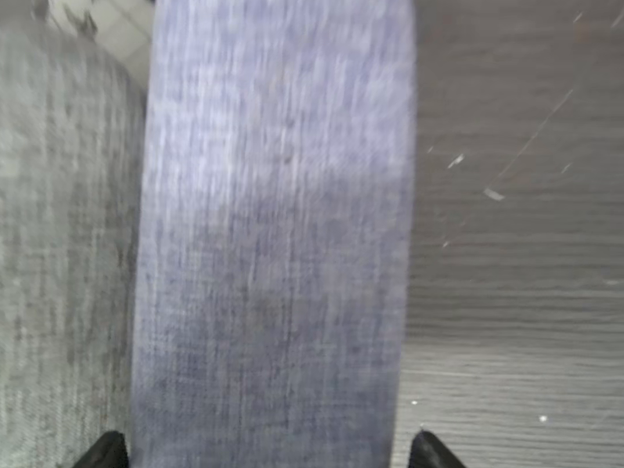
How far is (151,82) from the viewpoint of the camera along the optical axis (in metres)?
0.08

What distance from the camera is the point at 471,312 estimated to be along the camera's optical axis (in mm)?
152

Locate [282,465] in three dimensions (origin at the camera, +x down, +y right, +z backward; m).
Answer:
(0.045, -0.007, -0.082)

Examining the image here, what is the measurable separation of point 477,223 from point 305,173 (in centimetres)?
9.3

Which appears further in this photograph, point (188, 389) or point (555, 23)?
point (555, 23)

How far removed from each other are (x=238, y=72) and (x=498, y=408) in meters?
0.15

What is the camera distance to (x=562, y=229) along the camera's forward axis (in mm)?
151

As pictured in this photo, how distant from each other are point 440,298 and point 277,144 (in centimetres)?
9.9

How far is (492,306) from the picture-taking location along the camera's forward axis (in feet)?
0.50

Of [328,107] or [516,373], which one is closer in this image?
[328,107]

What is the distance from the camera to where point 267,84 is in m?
0.08

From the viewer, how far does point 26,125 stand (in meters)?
0.07

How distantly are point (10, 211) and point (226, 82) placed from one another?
5.1 cm

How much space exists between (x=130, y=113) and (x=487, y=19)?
0.422 feet

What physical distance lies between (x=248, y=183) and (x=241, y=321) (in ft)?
0.09

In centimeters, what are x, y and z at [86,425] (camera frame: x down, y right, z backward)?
(4.4, -5.6, -9.2)

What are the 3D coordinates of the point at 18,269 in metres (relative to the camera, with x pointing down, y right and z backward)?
(0.007, -0.063, -0.077)

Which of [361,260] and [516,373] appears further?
[516,373]

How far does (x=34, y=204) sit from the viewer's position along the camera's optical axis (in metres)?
0.08

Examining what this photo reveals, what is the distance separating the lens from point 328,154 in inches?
3.22

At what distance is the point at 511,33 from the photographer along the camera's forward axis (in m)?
0.15
